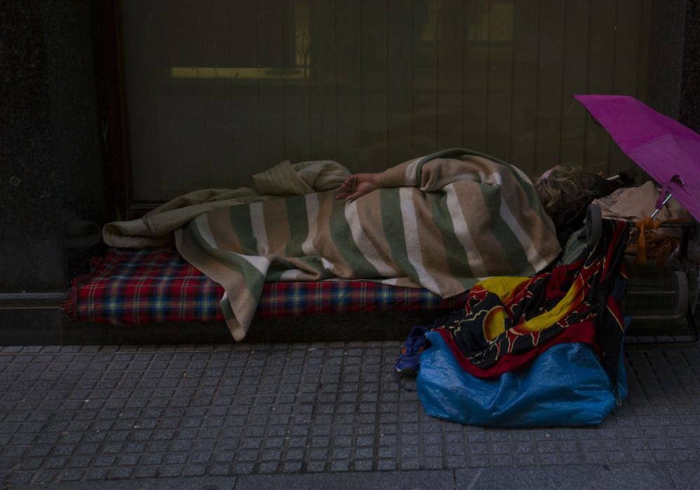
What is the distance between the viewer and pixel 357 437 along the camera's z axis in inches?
140

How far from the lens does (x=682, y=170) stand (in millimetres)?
3336

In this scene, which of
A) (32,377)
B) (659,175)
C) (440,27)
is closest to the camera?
(659,175)

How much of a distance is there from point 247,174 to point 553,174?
1.77m

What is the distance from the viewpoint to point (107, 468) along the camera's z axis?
3389mm

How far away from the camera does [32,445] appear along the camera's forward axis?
11.7 ft

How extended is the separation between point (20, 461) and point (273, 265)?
1593 millimetres

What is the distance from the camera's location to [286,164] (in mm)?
5078

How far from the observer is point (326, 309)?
441 centimetres

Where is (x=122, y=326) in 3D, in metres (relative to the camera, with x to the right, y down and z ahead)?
(-1.11, 0.40, 4.48)

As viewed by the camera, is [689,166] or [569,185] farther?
[569,185]

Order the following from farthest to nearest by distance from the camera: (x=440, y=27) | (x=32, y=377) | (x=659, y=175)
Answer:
1. (x=440, y=27)
2. (x=32, y=377)
3. (x=659, y=175)

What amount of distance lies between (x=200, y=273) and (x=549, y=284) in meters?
1.73

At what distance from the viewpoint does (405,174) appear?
464cm

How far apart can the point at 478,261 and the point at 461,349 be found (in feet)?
2.31

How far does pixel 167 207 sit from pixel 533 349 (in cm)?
230

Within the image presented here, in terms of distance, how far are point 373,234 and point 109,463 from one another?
1746mm

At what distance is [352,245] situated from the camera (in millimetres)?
4605

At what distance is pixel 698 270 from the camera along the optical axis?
13.8 feet

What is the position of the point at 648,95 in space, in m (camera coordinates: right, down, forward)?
(1.63, -0.81, 5.02)

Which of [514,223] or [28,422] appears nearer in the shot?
[28,422]

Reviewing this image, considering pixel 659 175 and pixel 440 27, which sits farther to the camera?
pixel 440 27

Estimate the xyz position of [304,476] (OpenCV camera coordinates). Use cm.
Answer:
(-16, 83, 331)
